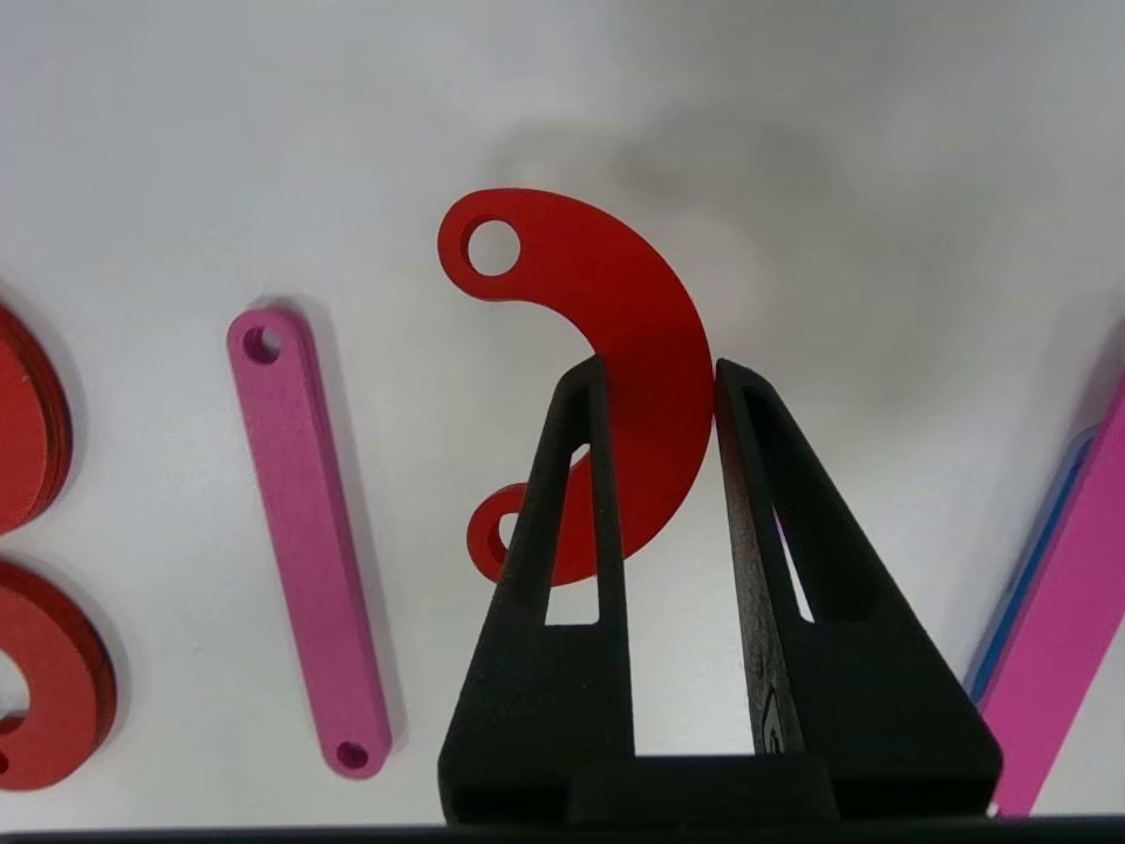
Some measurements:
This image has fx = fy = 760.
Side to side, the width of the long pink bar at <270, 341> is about 2 cm.
